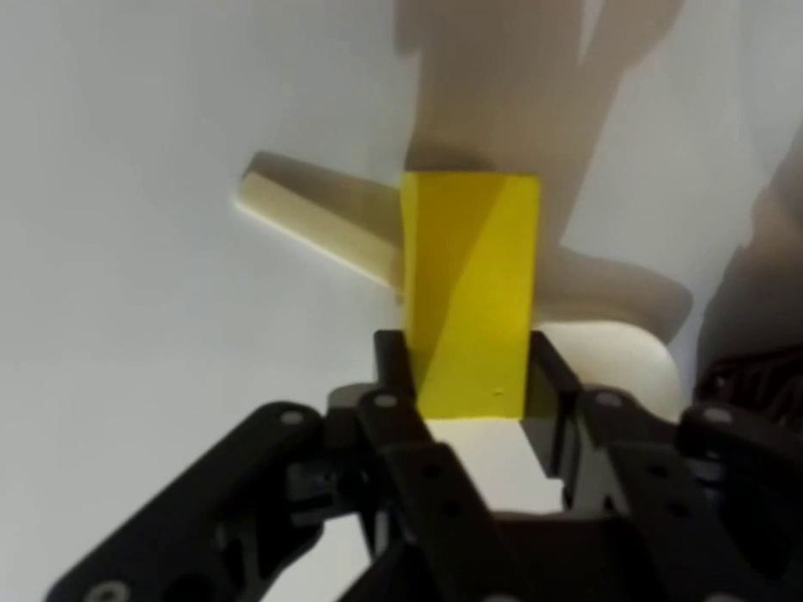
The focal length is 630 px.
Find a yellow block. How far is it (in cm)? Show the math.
Pixel: (469, 210)
Edges: (470, 172), (470, 417)
Span in pixels = 417 - 172 = 245 px
True span ≈ 6.1 cm
Distance from the camera = focal length * true span / span in pixels = 630 * 6.1 / 245 = 15.7 cm
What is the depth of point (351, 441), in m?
0.12
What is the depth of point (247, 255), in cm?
17.2
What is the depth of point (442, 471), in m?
0.10
